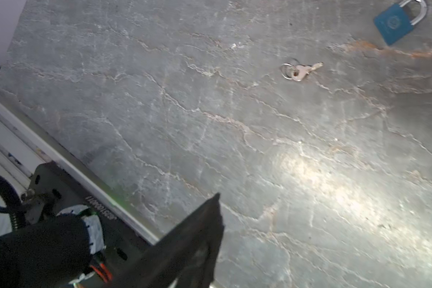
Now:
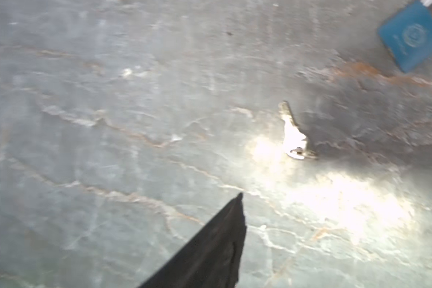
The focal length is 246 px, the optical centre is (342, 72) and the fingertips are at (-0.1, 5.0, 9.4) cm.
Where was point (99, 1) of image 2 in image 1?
[225, 7]
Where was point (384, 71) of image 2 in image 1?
[378, 46]
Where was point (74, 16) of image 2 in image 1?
[211, 15]
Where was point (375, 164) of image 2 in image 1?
[370, 104]
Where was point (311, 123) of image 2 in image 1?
[333, 77]
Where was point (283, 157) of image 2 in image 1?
[315, 97]
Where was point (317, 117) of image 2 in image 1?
[337, 73]
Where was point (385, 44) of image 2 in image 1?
[378, 29]
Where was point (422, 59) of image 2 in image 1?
[399, 37]
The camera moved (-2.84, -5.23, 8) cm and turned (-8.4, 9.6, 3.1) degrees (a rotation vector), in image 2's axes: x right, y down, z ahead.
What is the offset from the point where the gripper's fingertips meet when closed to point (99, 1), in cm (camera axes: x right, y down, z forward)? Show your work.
Same point in image 1: (225, 7)
Lens distortion: small
Without the rotation = (225, 7) rotated by (8.4, -9.6, -3.1) degrees = (156, -34)
Shift in x = 156 - 99 = 57 px
Pixels from centre = 156 - 342 = -186 px
Depth = (focal length * move right - pixels from centre * move ahead) / shift = (246 * (-2.84) - (-186) * 8) / 57 = (-698.64 - (-1488)) / 57 = 789.36 / 57 = 13.8 cm
Right of the camera: about -13.7 cm
Down from the camera: about -3.8 cm
From the fingertips = (right, down, depth) - fingertips = (-13.7, -3.8, 13.8) - (-0.1, 5.0, 9.4) = (-13.6, -8.8, 4.4) cm
Between the fingers? no
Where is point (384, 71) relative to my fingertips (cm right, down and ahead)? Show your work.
Same point in image 1: (378, 46)
Lens distortion: small
Without the rotation = (378, 46) rotated by (8.4, -9.6, -3.1) degrees = (334, 8)
Shift in y = 8 - 71 = -63 px
Pixels from centre = 8 - 72 = -64 px
Depth = (focal length * move down - pixels from centre * move ahead) / shift = (246 * (-5.23) - (-64) * 8) / (-63) = (-1286.58 - (-512)) / (-63) = -774.58 / (-63) = 12.3 cm
Right of the camera = (x - centre x) * depth / focal length = (384 - 342) * 12.3 / 246 = 2.1 cm
Down from the camera = (y - centre y) * depth / focal length = (71 - 72) * 12.3 / 246 = -0.1 cm
From the fingertips = (right, down, depth) - fingertips = (2.1, -0.1, 12.3) - (-0.1, 5.0, 9.4) = (2.2, -5.1, 2.9) cm
Between the fingers? no
